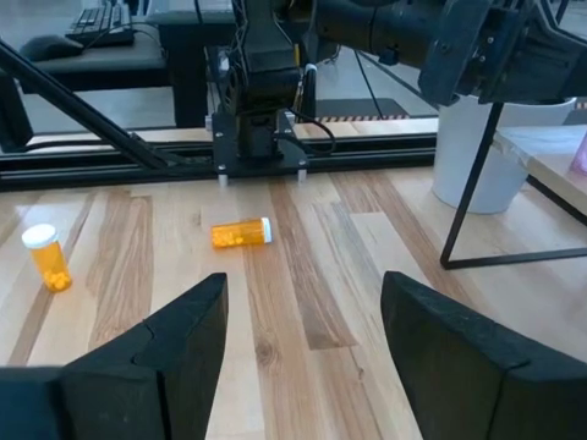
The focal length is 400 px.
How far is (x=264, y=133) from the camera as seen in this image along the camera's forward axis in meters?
0.51

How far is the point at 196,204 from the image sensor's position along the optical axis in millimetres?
483

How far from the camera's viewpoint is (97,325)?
1.075ft

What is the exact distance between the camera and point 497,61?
0.23m

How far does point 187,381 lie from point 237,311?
0.29m

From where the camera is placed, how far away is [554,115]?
378mm

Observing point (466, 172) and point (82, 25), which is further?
point (82, 25)

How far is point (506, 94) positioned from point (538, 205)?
32.4cm

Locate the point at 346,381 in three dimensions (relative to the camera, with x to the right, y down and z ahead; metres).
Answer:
(0.040, 0.122, 0.300)

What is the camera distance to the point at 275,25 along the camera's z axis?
0.42 metres

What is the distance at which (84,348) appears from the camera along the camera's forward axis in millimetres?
308

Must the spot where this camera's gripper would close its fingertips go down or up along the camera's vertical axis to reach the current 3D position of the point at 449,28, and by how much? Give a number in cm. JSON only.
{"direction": "up", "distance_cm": 11.7}

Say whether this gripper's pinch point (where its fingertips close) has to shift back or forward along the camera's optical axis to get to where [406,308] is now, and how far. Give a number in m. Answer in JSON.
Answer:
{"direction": "back", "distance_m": 0.019}

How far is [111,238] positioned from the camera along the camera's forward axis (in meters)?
0.42

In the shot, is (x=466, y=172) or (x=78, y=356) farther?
(x=466, y=172)

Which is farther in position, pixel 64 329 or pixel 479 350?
pixel 64 329

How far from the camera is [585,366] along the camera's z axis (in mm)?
63

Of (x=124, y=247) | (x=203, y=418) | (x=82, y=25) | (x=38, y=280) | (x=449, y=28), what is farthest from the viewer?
(x=82, y=25)

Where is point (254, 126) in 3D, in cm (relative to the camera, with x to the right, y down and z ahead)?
(-5.0, -12.0, 50.7)

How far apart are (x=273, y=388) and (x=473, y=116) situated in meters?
0.33

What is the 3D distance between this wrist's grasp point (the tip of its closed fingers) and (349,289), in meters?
0.28

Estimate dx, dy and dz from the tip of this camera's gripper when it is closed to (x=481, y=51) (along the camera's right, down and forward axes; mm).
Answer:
(103, -115, 123)

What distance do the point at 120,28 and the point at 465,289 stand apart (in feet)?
2.95

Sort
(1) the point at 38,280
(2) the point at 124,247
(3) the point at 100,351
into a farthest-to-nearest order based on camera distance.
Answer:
(2) the point at 124,247
(1) the point at 38,280
(3) the point at 100,351

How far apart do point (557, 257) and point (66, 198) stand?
56.9 cm

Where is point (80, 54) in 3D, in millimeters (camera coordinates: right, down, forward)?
(-444, -344, 794)

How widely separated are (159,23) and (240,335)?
26.49 inches
